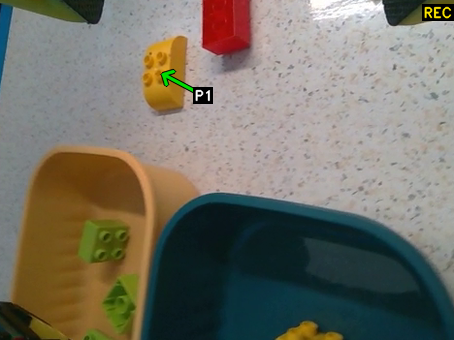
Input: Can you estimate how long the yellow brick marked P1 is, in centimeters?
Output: 6.3 centimeters
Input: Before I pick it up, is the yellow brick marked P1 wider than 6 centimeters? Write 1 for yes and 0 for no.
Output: 0
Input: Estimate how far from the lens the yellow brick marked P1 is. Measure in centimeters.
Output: 31.2 centimeters
